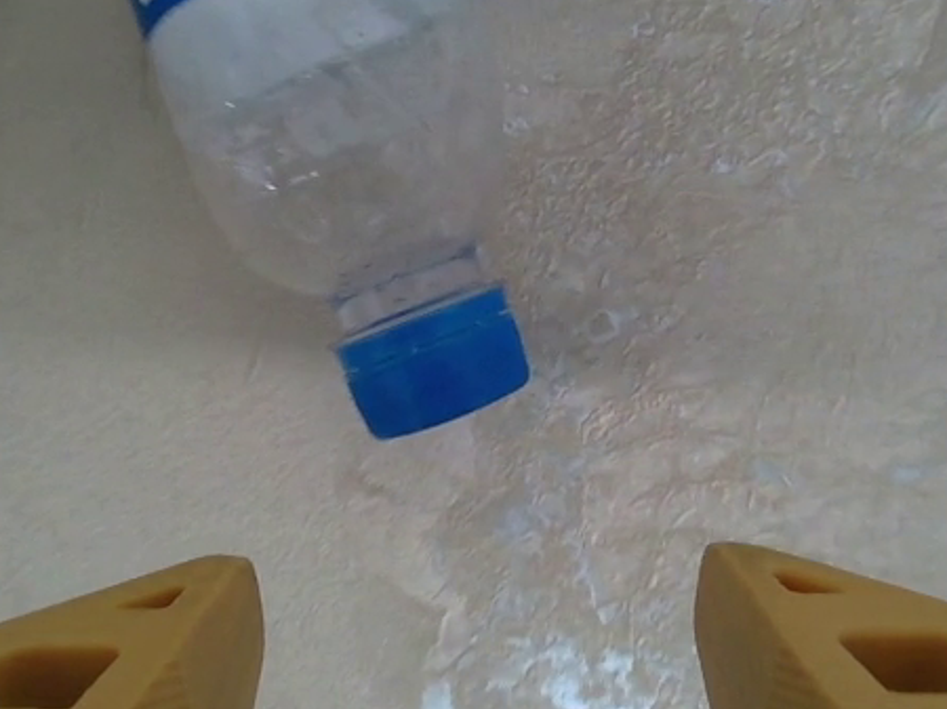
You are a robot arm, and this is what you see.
what's the in-plane offset to the blue cap at 428,373 from the tool tip's line
Tell me briefly.
Answer:
Shift 0.3 in to the left and 0.1 in up.
What's the range from the camera to the blue cap at 428,373? Tell me briefly.
Answer:
It's 5.1 in away.
